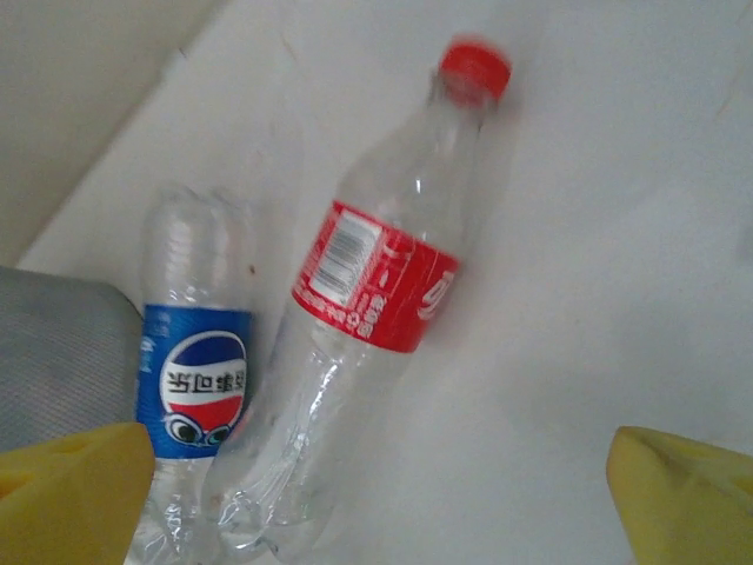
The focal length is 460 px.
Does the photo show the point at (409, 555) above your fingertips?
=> no
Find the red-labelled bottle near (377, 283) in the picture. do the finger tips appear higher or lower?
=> lower
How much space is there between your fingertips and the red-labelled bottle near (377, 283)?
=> 8.9 cm
